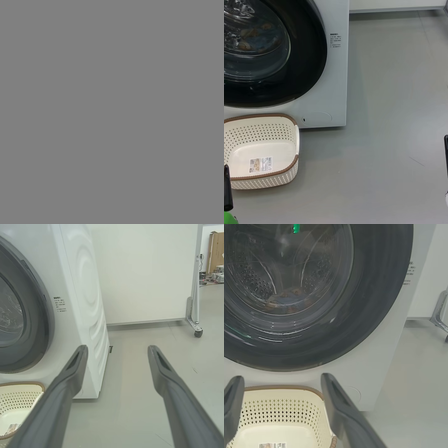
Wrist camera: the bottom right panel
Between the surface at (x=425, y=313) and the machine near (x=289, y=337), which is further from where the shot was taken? surface at (x=425, y=313)
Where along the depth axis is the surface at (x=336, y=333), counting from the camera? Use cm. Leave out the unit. 44.0
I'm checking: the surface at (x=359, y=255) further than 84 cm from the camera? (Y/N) N
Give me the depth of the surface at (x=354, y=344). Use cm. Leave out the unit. 44.0
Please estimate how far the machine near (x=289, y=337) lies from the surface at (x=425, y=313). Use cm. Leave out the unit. 107.4
